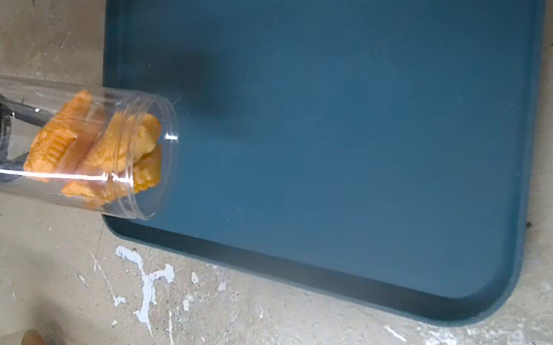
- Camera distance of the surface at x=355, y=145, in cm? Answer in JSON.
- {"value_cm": 24.6}
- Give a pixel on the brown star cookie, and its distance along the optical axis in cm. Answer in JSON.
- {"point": null, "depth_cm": null}
